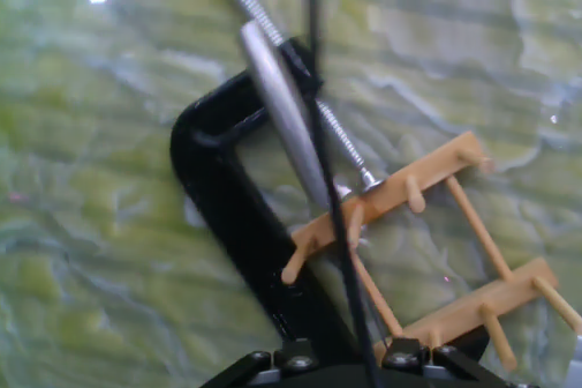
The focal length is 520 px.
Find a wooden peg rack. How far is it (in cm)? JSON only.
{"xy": [523, 283], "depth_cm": 39.1}
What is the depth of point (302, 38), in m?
0.389
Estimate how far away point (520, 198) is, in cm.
40.3
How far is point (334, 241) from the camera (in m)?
0.398
